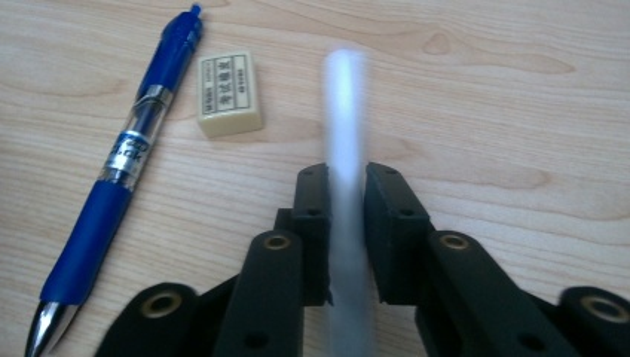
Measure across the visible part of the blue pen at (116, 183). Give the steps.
Physical size ≈ 1.2 cm
Endpoints: (100, 175), (133, 191)
Size in the image = √((133 − 100)² + (191 − 175)²) = 37 px
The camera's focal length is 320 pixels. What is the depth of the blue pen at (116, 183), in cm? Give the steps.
Depth = focal length × physical size / size in the image = 320 × 1.2 / 37 = 10.4 cm
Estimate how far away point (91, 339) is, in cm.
9.7
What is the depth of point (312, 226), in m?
0.074
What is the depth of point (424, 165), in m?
0.121
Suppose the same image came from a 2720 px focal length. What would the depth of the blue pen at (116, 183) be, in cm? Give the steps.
Depth = focal length × physical size / size in the image = 2720 × 1.2 / 37 = 88.2 cm
